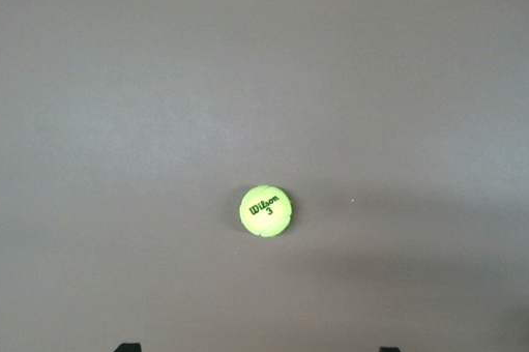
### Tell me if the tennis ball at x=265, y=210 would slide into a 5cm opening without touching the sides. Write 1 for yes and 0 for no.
0

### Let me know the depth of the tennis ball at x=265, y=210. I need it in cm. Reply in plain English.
Close to 51.3cm.

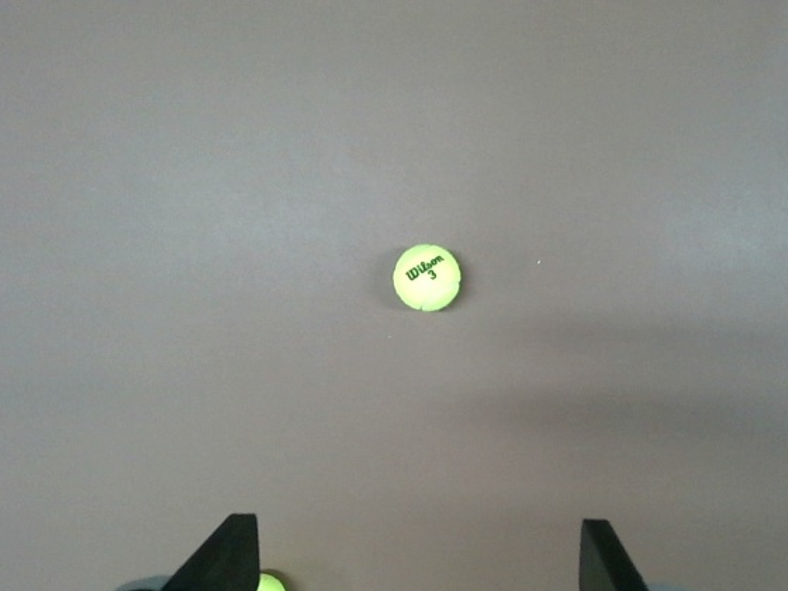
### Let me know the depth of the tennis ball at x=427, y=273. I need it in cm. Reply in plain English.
Close to 53.9cm.

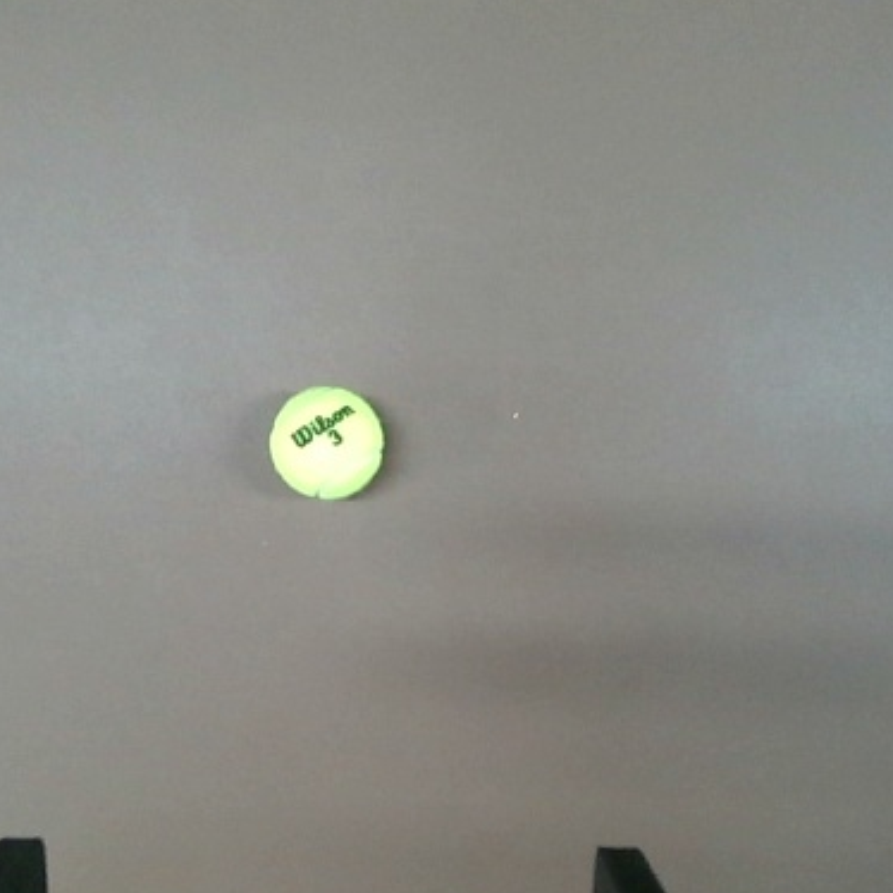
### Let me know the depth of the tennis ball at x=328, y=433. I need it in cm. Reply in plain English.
Close to 54.2cm.

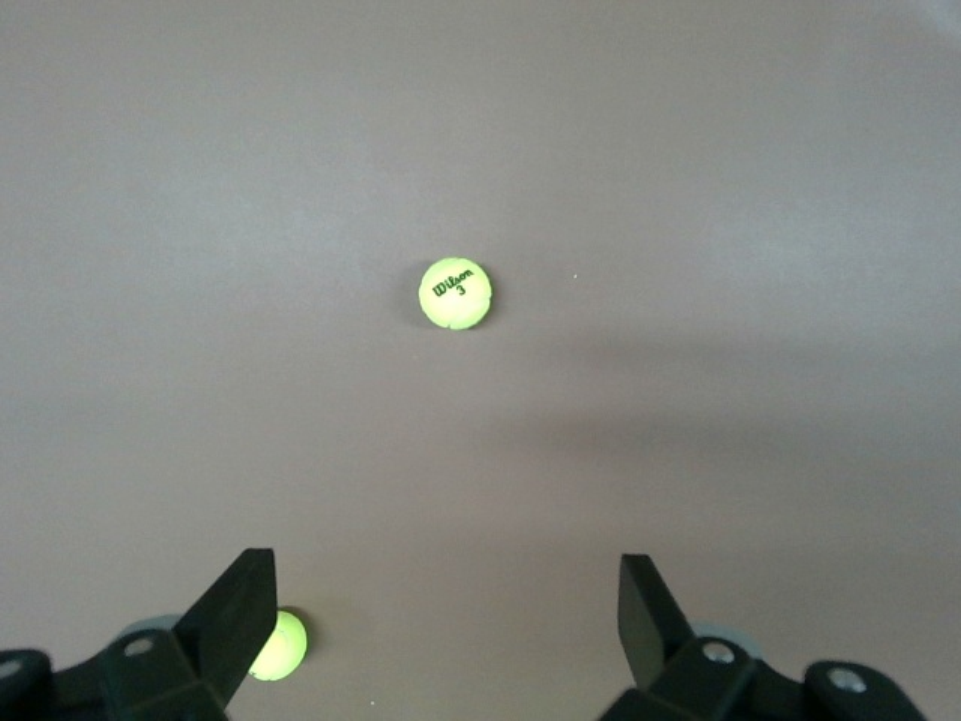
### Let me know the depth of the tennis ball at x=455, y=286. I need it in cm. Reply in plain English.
Close to 53.4cm.

